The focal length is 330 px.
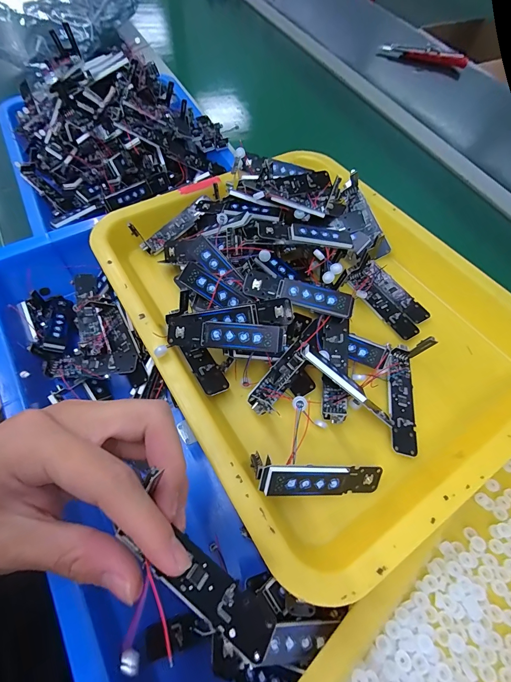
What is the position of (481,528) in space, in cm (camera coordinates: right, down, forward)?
(15.9, 13.1, 22.8)

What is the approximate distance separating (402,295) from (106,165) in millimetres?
341

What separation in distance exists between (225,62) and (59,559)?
70.50 inches

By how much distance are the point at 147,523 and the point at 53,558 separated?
0.129ft

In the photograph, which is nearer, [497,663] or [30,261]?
[497,663]

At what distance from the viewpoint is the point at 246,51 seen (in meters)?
1.276

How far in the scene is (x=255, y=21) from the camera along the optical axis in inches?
44.35

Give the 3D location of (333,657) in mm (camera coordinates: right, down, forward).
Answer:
(43, 173, 178)

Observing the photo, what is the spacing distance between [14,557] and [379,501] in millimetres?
186

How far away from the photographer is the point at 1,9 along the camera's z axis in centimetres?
51.1

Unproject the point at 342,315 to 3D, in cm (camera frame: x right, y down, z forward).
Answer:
(6.0, -1.8, 22.7)

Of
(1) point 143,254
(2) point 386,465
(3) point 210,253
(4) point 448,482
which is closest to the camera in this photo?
(4) point 448,482

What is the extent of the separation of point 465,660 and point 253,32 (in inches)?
64.20

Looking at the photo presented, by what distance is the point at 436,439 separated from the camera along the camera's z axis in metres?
0.224

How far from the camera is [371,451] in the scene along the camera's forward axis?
0.220m

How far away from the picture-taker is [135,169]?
0.384 meters

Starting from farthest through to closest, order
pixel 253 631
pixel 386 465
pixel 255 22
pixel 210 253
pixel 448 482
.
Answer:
pixel 255 22 → pixel 210 253 → pixel 386 465 → pixel 448 482 → pixel 253 631

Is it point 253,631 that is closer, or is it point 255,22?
point 253,631

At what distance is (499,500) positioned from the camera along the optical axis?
0.238 meters

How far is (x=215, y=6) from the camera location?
1.108 m

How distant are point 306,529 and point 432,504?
0.073m

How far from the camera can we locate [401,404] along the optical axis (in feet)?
0.760
